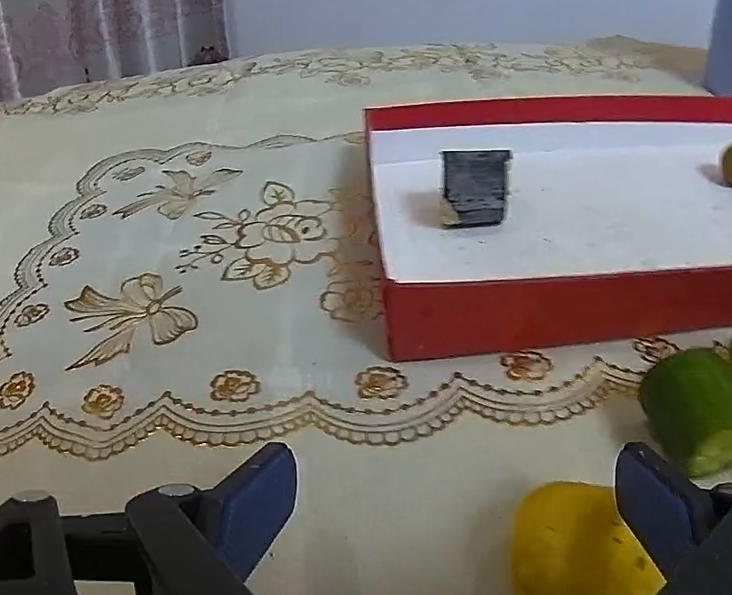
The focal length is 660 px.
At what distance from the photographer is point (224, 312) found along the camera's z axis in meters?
0.275

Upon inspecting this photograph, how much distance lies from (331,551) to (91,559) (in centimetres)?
10.1

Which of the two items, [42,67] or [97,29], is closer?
[42,67]

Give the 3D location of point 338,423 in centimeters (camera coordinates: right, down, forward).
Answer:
(-1.0, 4.2, 22.0)

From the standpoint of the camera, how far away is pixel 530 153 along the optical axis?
38.7 cm

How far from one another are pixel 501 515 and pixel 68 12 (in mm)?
1061

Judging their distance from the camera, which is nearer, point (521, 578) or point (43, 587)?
point (43, 587)

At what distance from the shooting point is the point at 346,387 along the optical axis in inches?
9.22

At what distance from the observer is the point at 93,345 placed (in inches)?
10.26

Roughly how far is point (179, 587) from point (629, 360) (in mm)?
200

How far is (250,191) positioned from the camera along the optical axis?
0.374 metres

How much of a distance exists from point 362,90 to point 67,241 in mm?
274

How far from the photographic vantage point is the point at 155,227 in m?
0.344

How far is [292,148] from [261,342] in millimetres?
199

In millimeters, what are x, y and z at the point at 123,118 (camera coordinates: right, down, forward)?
(-201, -144, 506)

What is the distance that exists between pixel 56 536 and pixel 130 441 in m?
0.141

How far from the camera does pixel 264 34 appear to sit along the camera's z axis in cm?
129.2

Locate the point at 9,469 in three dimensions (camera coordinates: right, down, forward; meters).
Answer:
(-0.128, 0.060, 0.207)

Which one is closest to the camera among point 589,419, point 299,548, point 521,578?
point 521,578

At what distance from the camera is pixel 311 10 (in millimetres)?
1230

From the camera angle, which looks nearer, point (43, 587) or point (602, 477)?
point (43, 587)

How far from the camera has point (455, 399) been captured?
22.6 cm

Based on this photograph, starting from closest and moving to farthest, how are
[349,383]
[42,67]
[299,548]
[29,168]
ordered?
[299,548] → [349,383] → [29,168] → [42,67]
